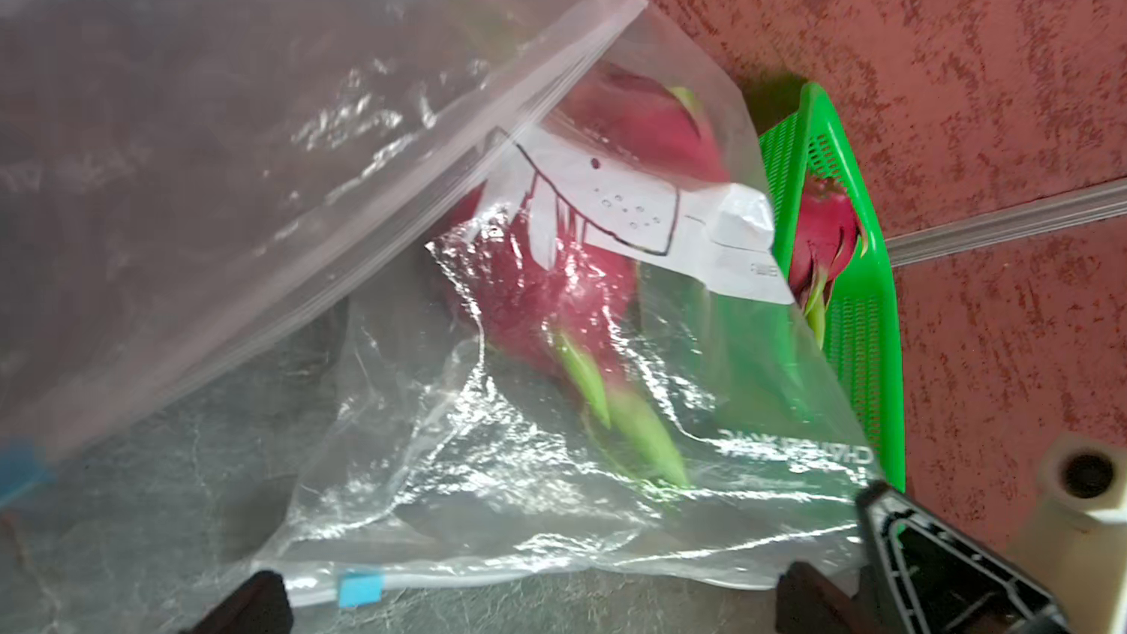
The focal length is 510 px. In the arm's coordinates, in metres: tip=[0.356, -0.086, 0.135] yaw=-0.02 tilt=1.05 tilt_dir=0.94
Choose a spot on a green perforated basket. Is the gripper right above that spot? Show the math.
Green perforated basket: at (805, 147)
Where the gripper would land: (285, 542)
Gap right in the image ≈ 0.328 m
Gap up in the image ≈ 0.259 m
Image right, in the arm's axes = (cos(yaw), sin(yaw)) = (cos(-0.02), sin(-0.02)) = (1.000, -0.020)
Image up, in the arm's axes = (-sin(yaw), cos(yaw)) = (0.020, 1.000)
Move = gap right × image right + gap up × image up = 0.328 × (1.000, -0.020) + 0.259 × (0.020, 1.000) = (0.333, 0.252) m
Goal = tip + move = (0.356, -0.086) + (0.333, 0.252) = (0.689, 0.166) m
Length of the move = √(0.333² + 0.252²) = 0.418 m
Lined up (within 0.02 m)? 0.418 ≥ 0.02, so no
